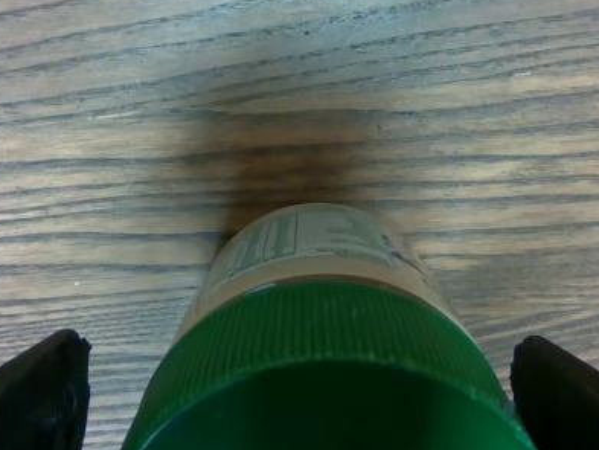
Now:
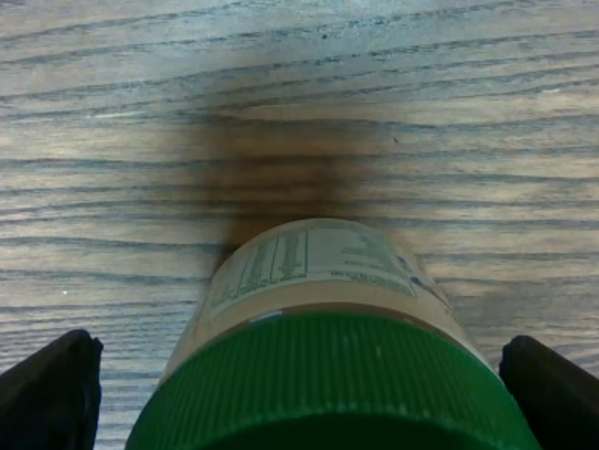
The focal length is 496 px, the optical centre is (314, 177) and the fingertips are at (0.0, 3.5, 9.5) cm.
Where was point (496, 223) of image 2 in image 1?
[476, 200]
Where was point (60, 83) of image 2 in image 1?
[62, 87]
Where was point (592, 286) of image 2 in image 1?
[570, 255]
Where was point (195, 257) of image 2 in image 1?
[196, 245]
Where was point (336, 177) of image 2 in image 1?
[324, 164]
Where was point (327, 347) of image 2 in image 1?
[309, 309]
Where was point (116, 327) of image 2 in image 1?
[126, 313]
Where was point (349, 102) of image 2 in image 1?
[333, 94]
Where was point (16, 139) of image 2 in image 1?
[23, 142]
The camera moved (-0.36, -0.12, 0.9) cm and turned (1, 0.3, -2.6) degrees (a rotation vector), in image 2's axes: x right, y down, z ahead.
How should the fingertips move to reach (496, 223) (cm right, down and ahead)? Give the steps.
In image 1: (476, 200)
Lens distortion: small
With the camera's turn undone = (476, 200) rotated by (-1, -0.3, 2.6) degrees = (472, 216)
Disparity in x = 472 − 496 = -24 px
Pixels from centre = 472 − 314 = 158 px
Depth = (focal length × move right − pixels from centre × move ahead) ÷ disparity = (496 × (-0.36) − 158 × 0.9) ÷ (-24) = (-178.56 − 142.2) ÷ (-24) = -320.76 ÷ (-24) = 13.4 cm
Right of the camera = (x − centre x) × depth ÷ focal length = (496 − 314) × 13.4 ÷ 496 = 4.9 cm
Down from the camera = (y − centre y) × depth ÷ focal length = (223 − 177) × 13.4 ÷ 496 = 1.2 cm
From the fingertips = (right, down, depth) − fingertips = (4.9, 1.2, 13.4) − (0.0, 3.5, 9.5) = (4.9, -2.3, 3.9) cm
Would closing now pinch that exact spot? no
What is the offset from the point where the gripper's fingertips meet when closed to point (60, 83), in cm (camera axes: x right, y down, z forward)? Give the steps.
In image 1: (62, 87)
Lens distortion: small
With the camera's turn undone = (62, 87) rotated by (-1, -0.3, 2.6) degrees = (64, 84)
Disparity in x = 64 − 60 = 4 px, too small to triangulate
Depth ≈ 12.8 cm
Right of the camera = (x − centre x) × depth ÷ focal length = (60 − 314) × 12.8 ÷ 496 = -6.6 cm
Down from the camera = (y − centre y) × depth ÷ focal length = (83 − 177) × 12.8 ÷ 496 = -2.4 cm
From the fingertips = (right, down, depth) − fingertips = (-6.6, -2.4, 12.8) − (0.0, 3.5, 9.5) = (-6.6, -5.9, 3.3) cm
Would closing now pinch that exact spot? no
